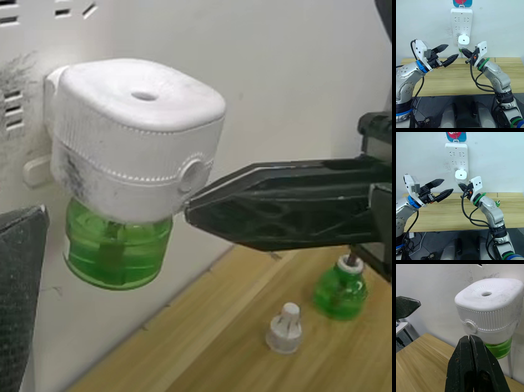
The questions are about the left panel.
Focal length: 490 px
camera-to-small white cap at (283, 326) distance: 409 millimetres
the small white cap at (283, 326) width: 27 millimetres
